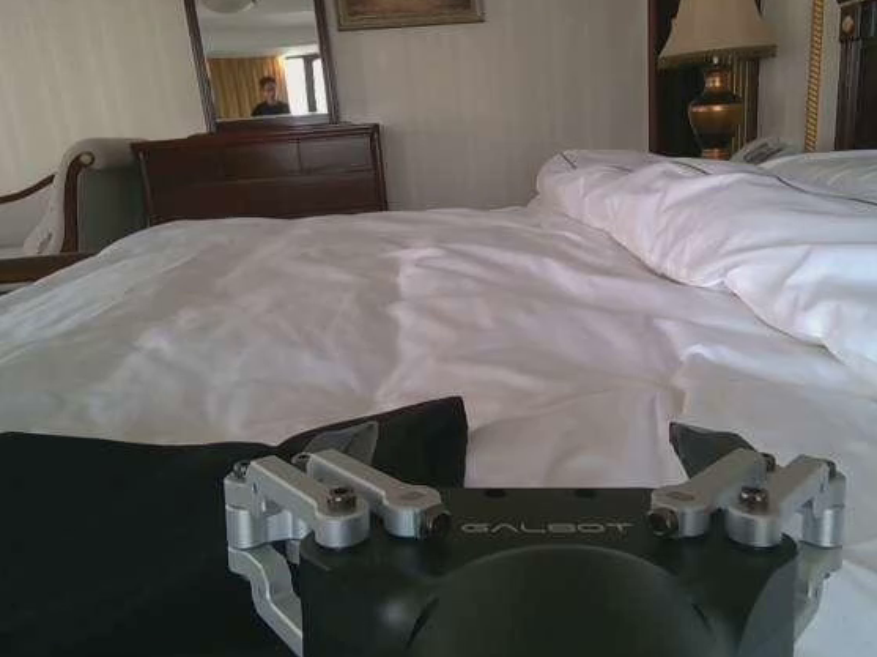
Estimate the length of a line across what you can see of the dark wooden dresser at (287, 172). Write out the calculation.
True size ≈ 114.3 cm
Edges: (143, 183), (382, 166)
Size in the image = √((382 − 143)² + (183 − 166)²) = 240 px
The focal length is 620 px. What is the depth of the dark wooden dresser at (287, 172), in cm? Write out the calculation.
Distance = focal length × true size / size in the image = 620 × 114.3 / 240 = 295.3 cm
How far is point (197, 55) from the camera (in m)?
3.195
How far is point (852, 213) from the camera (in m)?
0.563
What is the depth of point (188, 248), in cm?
122.7
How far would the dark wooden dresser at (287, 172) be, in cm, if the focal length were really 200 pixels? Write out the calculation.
Distance = focal length × true size / size in the image = 200 × 114.3 / 240 = 95.2 cm
